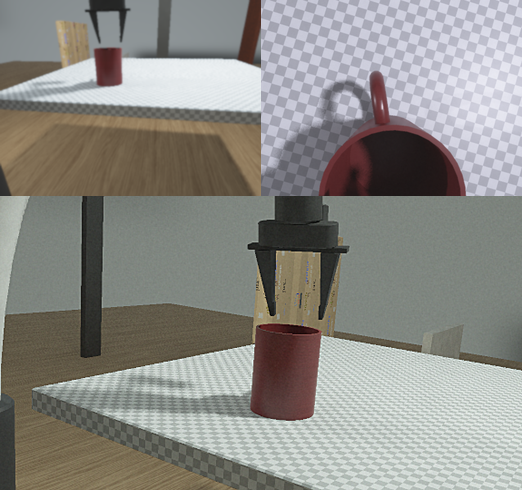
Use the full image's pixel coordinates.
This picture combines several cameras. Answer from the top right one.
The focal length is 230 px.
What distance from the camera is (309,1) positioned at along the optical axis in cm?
23.0

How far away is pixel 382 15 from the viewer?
0.761 feet

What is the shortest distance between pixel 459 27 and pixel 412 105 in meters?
0.092

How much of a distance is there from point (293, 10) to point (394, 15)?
0.100m

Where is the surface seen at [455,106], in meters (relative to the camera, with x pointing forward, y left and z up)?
(0.233, -0.065, -0.009)

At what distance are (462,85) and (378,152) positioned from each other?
0.108m

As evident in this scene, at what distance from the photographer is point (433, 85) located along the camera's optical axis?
23.2 centimetres

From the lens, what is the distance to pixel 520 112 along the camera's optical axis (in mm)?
235

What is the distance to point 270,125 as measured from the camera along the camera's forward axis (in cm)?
22.5

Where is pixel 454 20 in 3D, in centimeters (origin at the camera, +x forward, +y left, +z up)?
(23.5, -6.4, 7.9)

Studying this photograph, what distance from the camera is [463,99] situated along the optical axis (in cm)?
23.3

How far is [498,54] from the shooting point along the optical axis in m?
0.236

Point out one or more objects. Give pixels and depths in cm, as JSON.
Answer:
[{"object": "mug", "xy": [391, 158], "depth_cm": 22.5}]

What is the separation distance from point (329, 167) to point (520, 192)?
0.206 metres

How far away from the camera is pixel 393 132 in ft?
0.741
